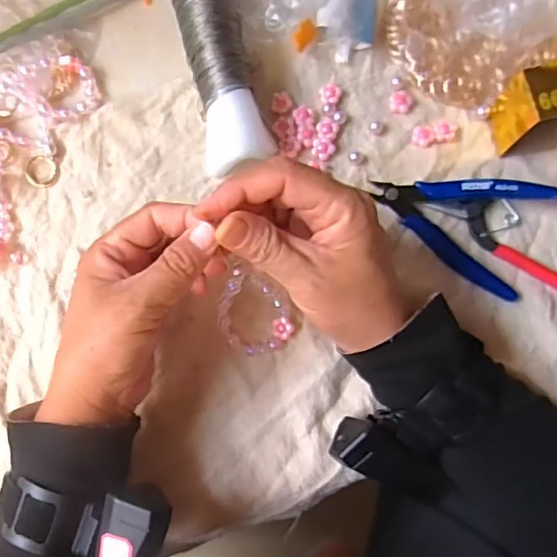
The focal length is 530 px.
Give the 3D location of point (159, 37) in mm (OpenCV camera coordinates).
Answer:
(-93, -174, 419)

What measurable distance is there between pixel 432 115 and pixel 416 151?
0.096 feet

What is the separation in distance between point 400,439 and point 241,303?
13.7 centimetres

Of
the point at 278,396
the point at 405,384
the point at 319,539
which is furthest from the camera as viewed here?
the point at 319,539

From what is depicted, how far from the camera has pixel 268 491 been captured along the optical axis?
1.124 feet

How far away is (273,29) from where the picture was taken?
1.329 feet

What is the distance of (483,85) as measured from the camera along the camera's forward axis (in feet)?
1.42

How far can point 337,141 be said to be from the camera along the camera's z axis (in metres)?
0.41

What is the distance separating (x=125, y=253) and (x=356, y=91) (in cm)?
22.1

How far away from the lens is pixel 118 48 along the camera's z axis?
414 mm

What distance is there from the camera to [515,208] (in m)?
0.42

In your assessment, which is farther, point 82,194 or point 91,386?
point 82,194

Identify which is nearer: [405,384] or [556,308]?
[405,384]

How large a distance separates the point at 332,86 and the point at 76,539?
347mm

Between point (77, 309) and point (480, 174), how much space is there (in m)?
0.29

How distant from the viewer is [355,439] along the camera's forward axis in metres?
0.32

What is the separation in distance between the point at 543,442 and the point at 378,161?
0.706 feet

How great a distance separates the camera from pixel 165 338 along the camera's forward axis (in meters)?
0.36

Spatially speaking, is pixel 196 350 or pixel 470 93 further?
pixel 470 93

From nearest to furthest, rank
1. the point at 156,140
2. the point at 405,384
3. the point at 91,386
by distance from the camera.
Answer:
the point at 91,386 → the point at 405,384 → the point at 156,140

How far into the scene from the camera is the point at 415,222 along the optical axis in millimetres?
401

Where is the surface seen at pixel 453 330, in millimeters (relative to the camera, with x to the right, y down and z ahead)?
(94, 32, 319)

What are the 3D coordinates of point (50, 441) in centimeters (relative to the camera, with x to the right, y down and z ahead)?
(-12.7, 9.0, 27.0)
